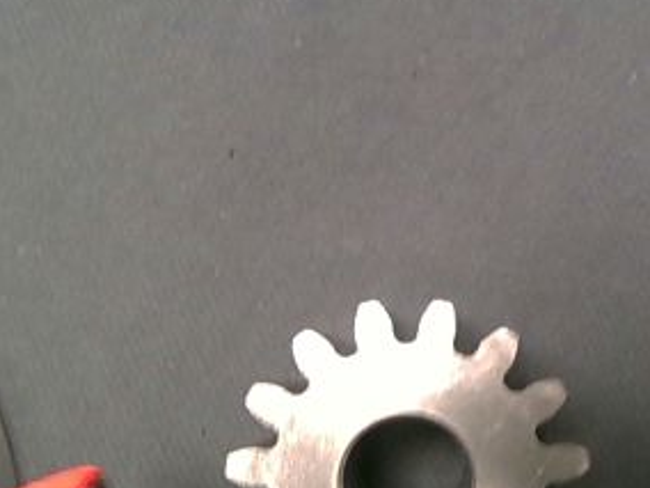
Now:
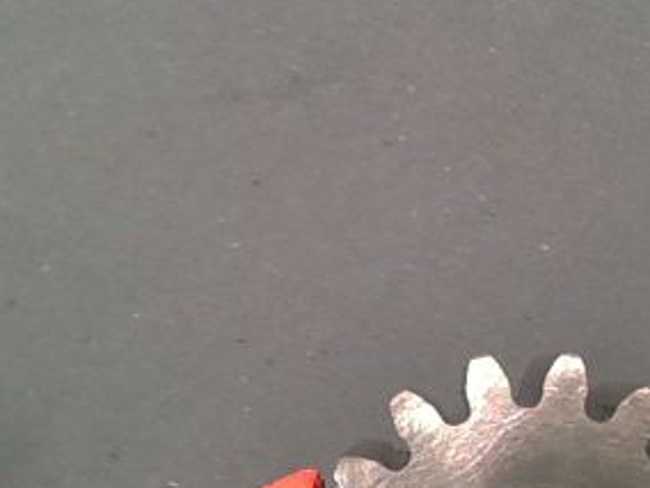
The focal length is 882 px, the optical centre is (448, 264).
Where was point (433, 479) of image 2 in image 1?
moved
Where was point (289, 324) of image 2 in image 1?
out of view
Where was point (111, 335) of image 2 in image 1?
out of view
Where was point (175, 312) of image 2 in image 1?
out of view
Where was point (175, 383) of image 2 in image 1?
out of view
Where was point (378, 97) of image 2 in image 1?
out of view
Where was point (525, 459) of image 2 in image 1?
moved
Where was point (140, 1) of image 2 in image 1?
out of view
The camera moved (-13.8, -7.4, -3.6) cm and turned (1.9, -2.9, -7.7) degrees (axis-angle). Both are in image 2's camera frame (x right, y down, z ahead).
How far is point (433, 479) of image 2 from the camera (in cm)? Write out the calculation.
In image 1: it moved, so can't triangulate
Depth ≈ 8.1 cm
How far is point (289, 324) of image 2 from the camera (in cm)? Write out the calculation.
In image 1: out of view, so can't triangulate
Depth ≈ 17.9 cm
